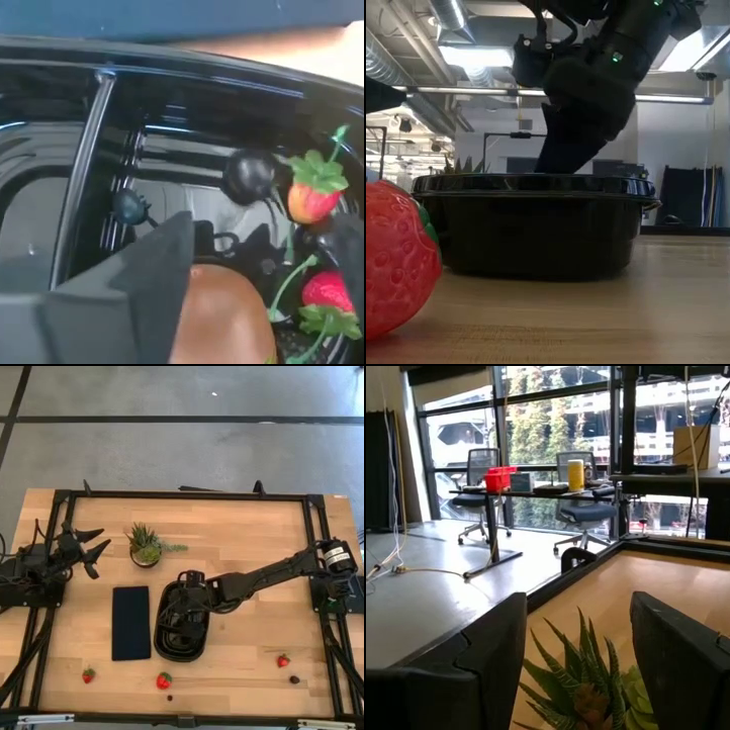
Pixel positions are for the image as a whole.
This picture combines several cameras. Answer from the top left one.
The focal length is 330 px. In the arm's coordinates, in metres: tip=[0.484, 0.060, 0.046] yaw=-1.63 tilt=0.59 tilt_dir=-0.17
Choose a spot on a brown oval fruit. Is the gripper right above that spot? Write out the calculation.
Brown oval fruit: pixel (221, 319)
Where the gripper would land: (244, 244)
Error right in the image: about -0.012 m
Error up in the image: about -0.026 m
Image right, in the arm's axes = (cos(yaw), sin(yaw)) = (cos(-1.63), sin(-1.63)) = (-0.059, -0.998)
Image up, in the arm's axes = (-sin(yaw), cos(yaw)) = (0.998, -0.059)
Move = error right * image right + error up * image up = -0.012 * (-0.059, -0.998) + (-0.026) * (0.998, -0.059) = (-0.025, 0.014) m
New position = tip + move = (0.484, 0.060) + (-0.025, 0.014) = (0.459, 0.074) m
Length of the move = sqrt((-0.025)^2 + 0.014^2) = 0.029 m
Lined up (within 0.02 m)? 0.029 >= 0.02, so no
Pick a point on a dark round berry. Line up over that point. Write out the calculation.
Dark round berry: pixel (250, 175)
Where the gripper would land: (244, 244)
Error right in the image: about -0.001 m
Error up in the image: about 0.028 m
Image right, in the arm's axes = (cos(yaw), sin(yaw)) = (cos(-1.63), sin(-1.63)) = (-0.059, -0.998)
Image up, in the arm's axes = (-sin(yaw), cos(yaw)) = (0.998, -0.059)
Move = error right * image right + error up * image up = -0.001 * (-0.059, -0.998) + 0.028 * (0.998, -0.059) = (0.028, -0.001) m
New position = tip + move = (0.484, 0.060) + (0.028, -0.001) = (0.512, 0.059) m
Length of the move = sqrt(0.028^2 + (-0.001)^2) = 0.028 m
Lined up already (within 0.02 m)? 0.028 >= 0.02, so no
